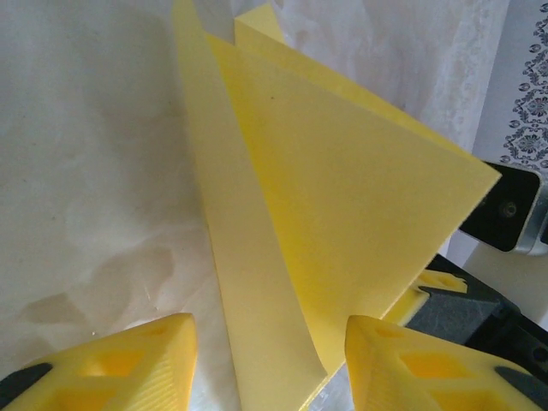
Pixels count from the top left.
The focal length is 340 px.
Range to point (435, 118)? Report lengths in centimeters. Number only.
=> 31.2
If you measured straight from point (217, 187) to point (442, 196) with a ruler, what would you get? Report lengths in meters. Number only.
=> 0.061
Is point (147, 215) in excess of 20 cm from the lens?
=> No
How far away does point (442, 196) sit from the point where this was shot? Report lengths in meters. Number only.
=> 0.079
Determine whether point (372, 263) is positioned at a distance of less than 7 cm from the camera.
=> No
